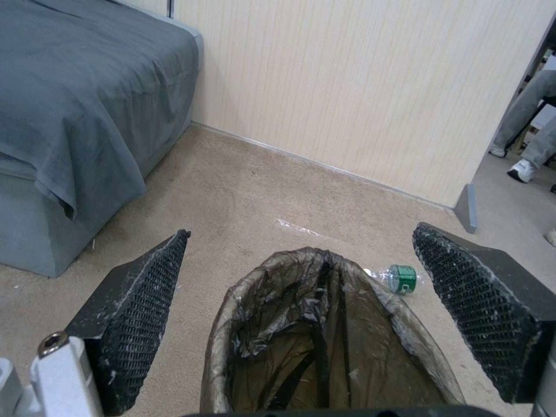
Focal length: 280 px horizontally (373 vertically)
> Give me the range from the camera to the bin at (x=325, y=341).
Roughly 40.5 centimeters.
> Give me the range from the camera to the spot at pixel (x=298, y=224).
Roughly 92.1 centimeters.
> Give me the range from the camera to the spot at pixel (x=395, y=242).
Roughly 99.6 centimeters.
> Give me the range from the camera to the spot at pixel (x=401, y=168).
Roughly 125.3 centimeters.
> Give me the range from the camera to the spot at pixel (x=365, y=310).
Roughly 38.2 centimeters.
